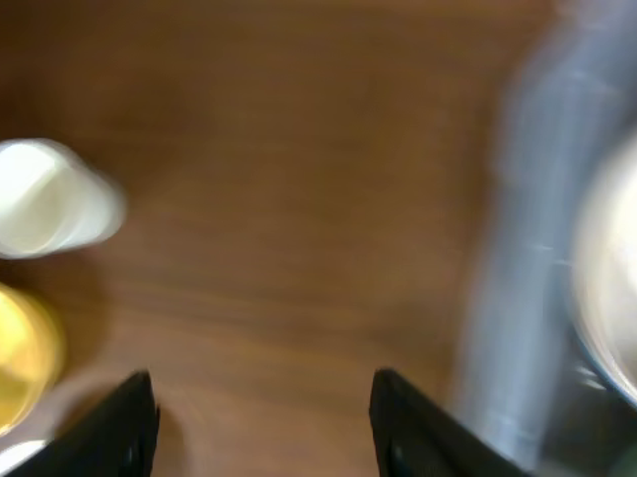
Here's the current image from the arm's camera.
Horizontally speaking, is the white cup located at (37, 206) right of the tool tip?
no
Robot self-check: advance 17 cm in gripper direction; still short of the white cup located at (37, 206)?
yes
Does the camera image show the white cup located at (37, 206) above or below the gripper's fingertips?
above
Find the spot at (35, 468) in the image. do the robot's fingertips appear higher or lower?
higher
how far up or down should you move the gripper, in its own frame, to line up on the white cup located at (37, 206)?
down by 5.3 cm
